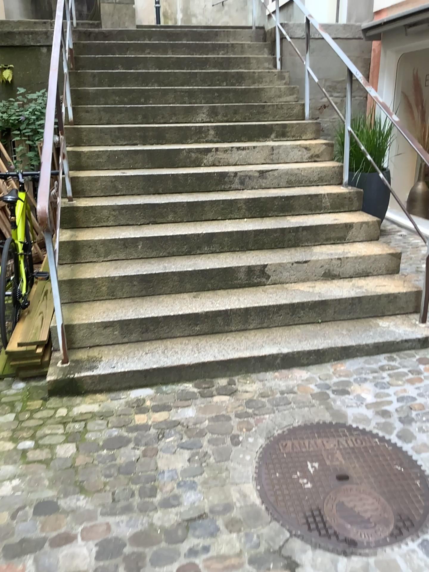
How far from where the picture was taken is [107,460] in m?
2.11

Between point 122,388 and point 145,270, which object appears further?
point 145,270

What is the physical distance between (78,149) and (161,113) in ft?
3.28

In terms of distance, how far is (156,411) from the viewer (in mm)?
2426

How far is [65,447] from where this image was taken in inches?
86.1

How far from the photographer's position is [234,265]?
3.32 m

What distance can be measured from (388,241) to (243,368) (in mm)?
1599

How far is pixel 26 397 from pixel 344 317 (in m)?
1.96

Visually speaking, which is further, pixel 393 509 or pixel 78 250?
pixel 78 250

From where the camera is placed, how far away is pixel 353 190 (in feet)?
13.2

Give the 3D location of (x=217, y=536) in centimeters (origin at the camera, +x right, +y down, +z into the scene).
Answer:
(1, 94, 174)

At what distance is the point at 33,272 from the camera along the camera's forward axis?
3184 millimetres

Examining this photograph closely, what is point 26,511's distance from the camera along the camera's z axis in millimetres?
1840

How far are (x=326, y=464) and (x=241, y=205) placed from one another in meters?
2.20

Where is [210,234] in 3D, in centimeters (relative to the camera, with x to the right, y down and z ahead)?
(-3, -33, 352)

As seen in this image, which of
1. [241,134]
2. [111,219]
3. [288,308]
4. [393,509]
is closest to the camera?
[393,509]

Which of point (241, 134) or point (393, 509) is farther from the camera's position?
point (241, 134)

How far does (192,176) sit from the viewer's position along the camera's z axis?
155 inches

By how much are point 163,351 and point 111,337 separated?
0.32 meters

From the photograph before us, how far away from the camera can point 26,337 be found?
2715 millimetres

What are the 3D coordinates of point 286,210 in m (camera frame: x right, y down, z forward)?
(0.57, -0.55, 3.76)

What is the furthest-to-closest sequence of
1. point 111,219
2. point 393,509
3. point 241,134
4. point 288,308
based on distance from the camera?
point 241,134 → point 111,219 → point 288,308 → point 393,509

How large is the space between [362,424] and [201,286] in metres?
1.37
